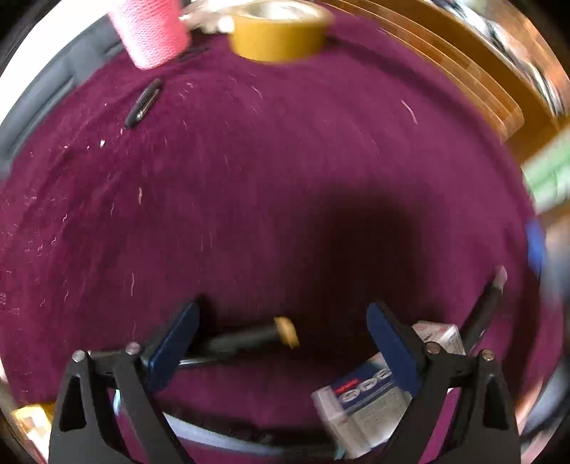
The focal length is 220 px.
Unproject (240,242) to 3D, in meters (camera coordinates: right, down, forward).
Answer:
(-0.028, 0.001, 0.139)

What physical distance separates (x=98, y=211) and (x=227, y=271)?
139mm

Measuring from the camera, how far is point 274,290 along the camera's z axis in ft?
0.433

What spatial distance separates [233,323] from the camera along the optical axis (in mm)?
126

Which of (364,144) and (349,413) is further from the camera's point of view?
(364,144)

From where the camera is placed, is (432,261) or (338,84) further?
(338,84)

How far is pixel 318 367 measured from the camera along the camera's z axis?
12.0 centimetres

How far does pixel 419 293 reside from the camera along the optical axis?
13.2cm

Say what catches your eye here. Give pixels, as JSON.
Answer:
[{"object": "white printed box", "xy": [366, 403]}]

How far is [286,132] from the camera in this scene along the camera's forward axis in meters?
0.162

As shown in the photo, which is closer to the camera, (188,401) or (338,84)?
(188,401)

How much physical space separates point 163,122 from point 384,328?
23.7cm

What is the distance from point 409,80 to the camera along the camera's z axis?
0.191 metres

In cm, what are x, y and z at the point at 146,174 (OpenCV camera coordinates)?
(-11.5, -5.5, 15.1)

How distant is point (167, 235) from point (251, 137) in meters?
0.099

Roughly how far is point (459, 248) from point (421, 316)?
0.227 feet

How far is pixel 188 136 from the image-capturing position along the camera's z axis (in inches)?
6.32

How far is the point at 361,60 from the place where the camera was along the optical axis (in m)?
0.195
